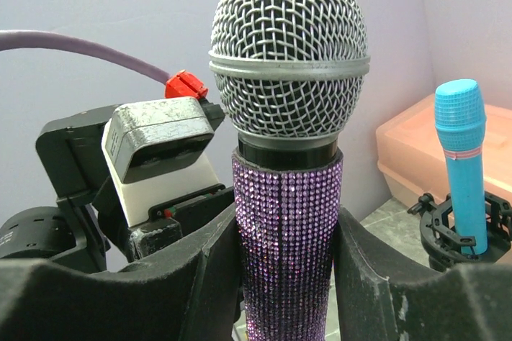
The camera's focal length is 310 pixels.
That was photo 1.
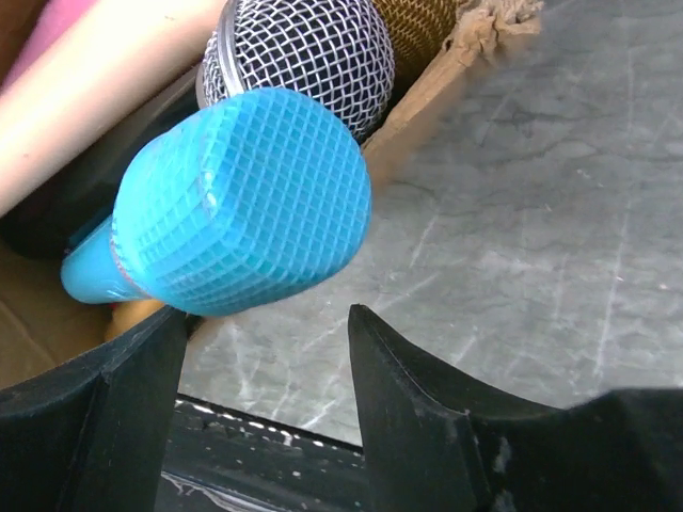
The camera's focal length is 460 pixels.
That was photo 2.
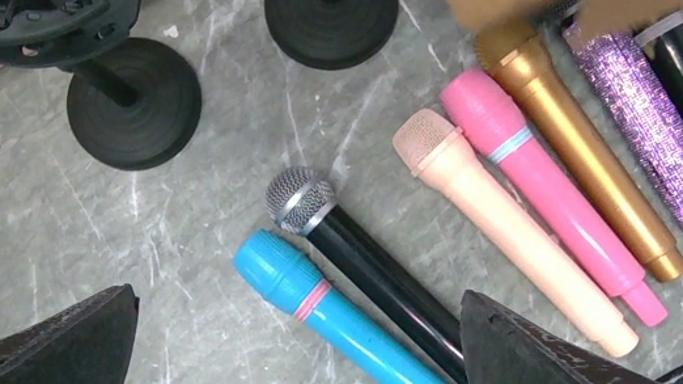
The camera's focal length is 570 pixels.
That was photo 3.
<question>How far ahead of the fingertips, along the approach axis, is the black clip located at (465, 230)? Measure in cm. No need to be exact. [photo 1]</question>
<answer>Approx. 9 cm.</answer>
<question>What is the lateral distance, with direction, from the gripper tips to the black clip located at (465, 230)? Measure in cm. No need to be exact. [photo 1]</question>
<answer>My estimate is 19 cm to the right.</answer>
